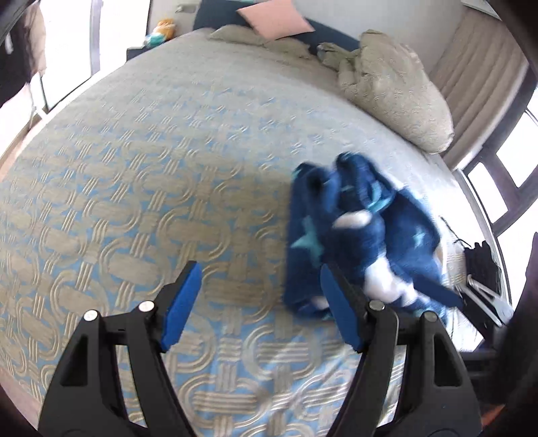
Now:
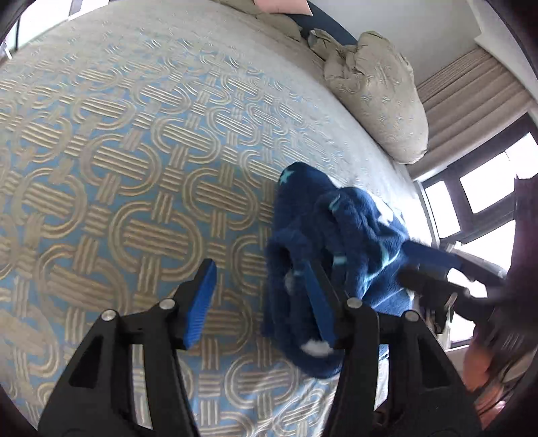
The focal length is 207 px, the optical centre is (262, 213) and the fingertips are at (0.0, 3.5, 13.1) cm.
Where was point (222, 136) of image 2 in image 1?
[244, 155]
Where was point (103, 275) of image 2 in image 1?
[153, 257]
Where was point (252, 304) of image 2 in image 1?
[272, 280]
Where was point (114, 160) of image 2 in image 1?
[160, 182]
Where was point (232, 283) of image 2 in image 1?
[255, 263]
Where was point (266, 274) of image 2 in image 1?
[286, 255]
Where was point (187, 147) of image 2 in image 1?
[215, 167]
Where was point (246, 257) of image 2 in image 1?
[268, 243]
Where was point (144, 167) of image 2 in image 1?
[182, 184]
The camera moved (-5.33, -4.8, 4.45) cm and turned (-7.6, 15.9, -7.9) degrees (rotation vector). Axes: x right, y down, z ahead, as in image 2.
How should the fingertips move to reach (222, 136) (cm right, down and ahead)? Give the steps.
In image 1: (244, 155)
Lens distortion: small
Without the rotation = (244, 155) rotated by (7.6, -15.9, 7.9) degrees = (192, 113)
Disparity in x = 192 − 222 = -30 px
Pixels from centre = 192 − 262 = -70 px
Depth = (focal length × move right − pixels from centre × move ahead) ÷ disparity = (207 × (-5.33) − (-70) × 4.45) ÷ (-30) = (-1103.31 − (-311.5)) ÷ (-30) = -791.81 ÷ (-30) = 26.4 cm
Right of the camera ≈ -5.3 cm
Down from the camera ≈ -10.3 cm
From the fingertips = (right, down, depth) − fingertips = (-5.3, -10.3, 26.4) − (0.0, 3.5, 13.1) = (-5.3, -13.8, 13.3) cm
Is that point where the fingertips would close? no
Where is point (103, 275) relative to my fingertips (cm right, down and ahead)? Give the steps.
In image 1: (153, 257)
Lens distortion: too large to triangulate
Depth by eye ≈ 12.8 cm
Right of the camera ≈ -13.1 cm
Down from the camera ≈ 5.2 cm
From the fingertips = (right, down, depth) − fingertips = (-13.1, 5.2, 12.8) − (0.0, 3.5, 13.1) = (-13.1, 1.7, -0.3) cm
Is that point where the fingertips would close? no
